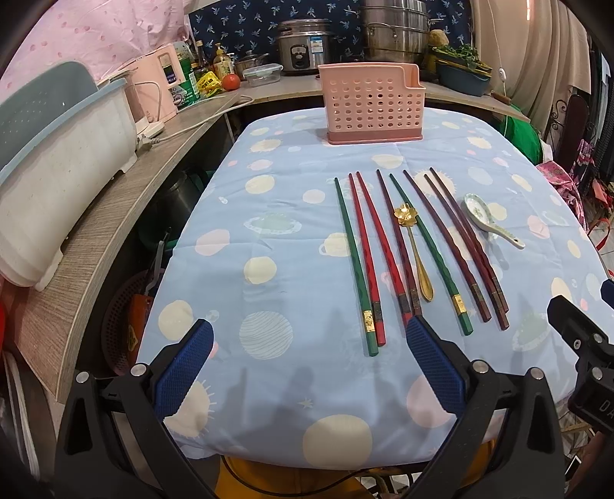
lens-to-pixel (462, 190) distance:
27.8cm
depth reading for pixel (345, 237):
25.5cm
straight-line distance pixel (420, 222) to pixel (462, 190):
11.2cm
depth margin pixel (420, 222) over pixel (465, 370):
18.6cm
